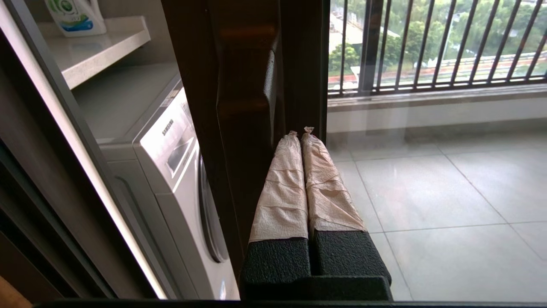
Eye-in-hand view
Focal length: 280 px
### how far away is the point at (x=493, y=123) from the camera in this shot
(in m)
2.00 m

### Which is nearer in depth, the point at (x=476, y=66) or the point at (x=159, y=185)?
the point at (x=159, y=185)

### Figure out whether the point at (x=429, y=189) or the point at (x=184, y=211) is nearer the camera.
the point at (x=184, y=211)

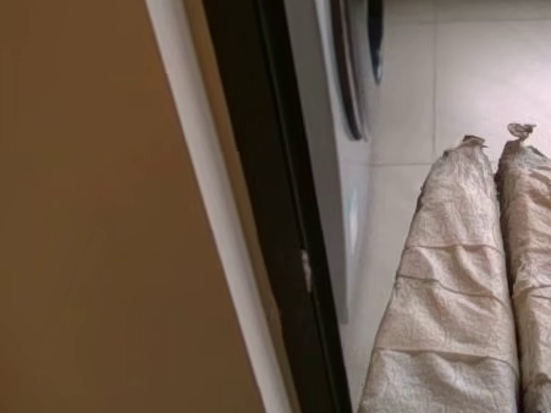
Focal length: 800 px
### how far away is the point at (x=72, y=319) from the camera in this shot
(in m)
0.66 m

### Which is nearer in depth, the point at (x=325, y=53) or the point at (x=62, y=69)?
the point at (x=62, y=69)

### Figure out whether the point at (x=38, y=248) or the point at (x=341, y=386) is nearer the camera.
the point at (x=38, y=248)

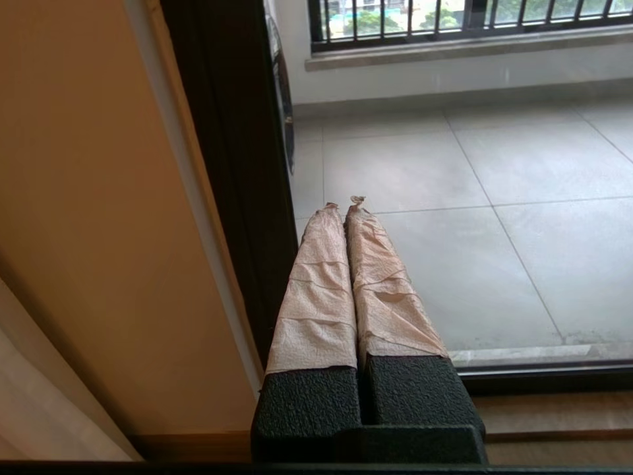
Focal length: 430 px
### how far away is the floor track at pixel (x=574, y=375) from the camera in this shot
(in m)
0.96 m

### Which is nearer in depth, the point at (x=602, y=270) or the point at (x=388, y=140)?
the point at (x=602, y=270)

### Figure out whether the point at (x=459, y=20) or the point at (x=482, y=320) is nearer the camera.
the point at (x=482, y=320)

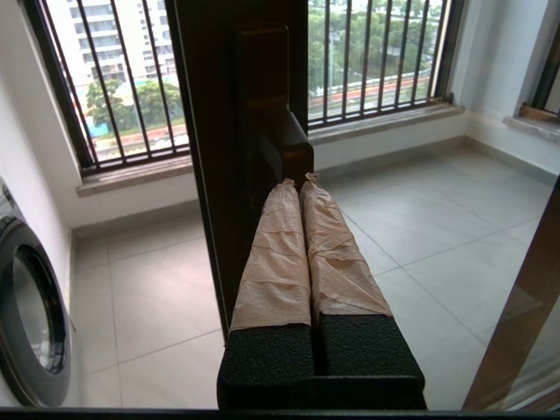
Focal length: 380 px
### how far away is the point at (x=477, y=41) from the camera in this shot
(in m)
2.55 m

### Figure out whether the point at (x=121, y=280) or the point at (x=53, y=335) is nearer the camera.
the point at (x=53, y=335)

